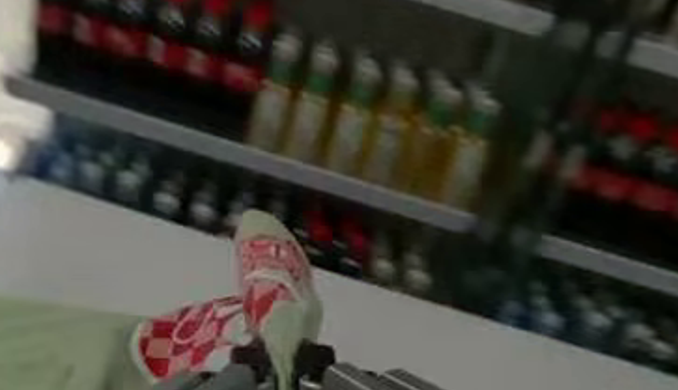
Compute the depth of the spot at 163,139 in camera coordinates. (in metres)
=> 1.106m
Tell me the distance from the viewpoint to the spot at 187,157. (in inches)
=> 52.2in
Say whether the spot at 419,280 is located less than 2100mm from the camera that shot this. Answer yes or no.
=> yes
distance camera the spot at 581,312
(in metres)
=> 1.290m
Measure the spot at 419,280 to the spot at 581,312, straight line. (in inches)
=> 13.1in
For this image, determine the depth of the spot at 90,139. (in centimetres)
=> 129.0cm
